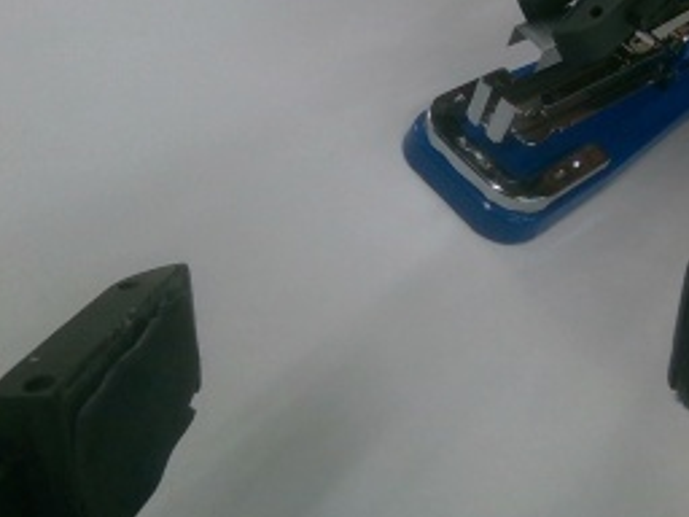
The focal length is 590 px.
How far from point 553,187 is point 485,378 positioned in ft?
0.22

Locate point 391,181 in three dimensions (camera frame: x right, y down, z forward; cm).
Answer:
(1.6, -2.6, 19.7)

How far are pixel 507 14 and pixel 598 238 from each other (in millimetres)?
124

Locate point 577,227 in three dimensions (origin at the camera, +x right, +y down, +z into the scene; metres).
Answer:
(0.080, -0.011, 0.196)

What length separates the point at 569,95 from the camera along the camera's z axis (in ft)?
0.60

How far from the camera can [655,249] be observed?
19.4 centimetres

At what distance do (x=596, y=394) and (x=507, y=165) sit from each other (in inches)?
2.94

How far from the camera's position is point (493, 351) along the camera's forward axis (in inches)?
6.55

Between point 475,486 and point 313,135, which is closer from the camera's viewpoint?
point 475,486

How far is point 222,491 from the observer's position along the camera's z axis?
0.456 ft

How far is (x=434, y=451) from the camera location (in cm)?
14.9

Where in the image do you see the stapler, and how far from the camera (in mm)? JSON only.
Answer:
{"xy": [561, 160], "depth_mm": 189}

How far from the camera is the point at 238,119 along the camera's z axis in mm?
205

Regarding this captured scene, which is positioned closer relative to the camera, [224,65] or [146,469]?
[146,469]

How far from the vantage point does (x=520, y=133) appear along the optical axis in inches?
7.02

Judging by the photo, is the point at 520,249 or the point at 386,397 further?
the point at 520,249

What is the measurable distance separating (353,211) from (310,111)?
47 millimetres

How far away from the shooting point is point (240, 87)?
21.4 centimetres
